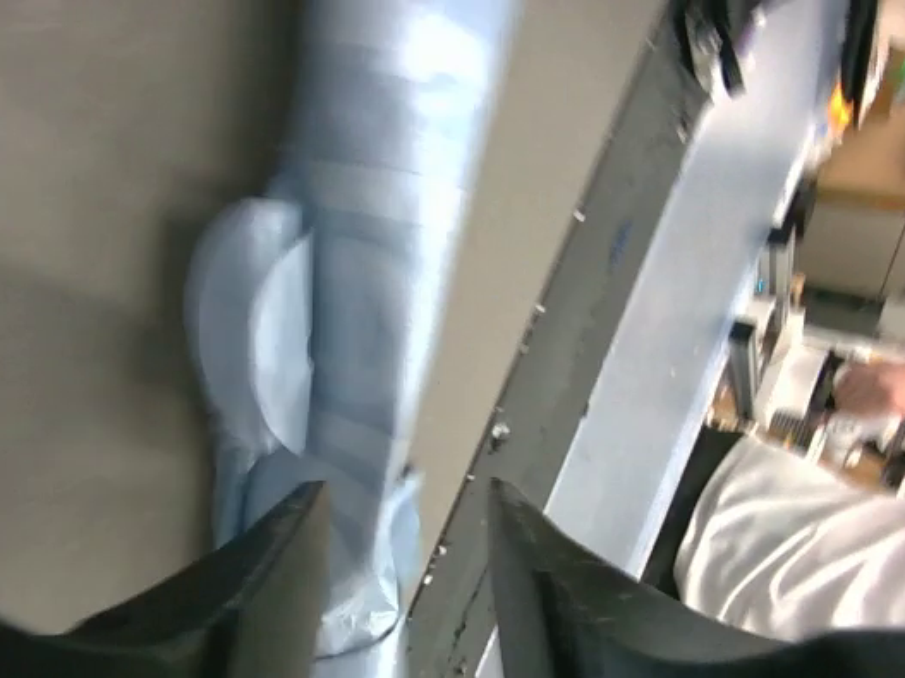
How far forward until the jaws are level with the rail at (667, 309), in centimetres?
32.6 centimetres
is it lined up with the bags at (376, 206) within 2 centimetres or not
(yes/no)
no
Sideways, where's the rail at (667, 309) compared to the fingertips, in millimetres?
right: 208 millimetres
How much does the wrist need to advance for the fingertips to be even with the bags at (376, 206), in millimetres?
57 millimetres
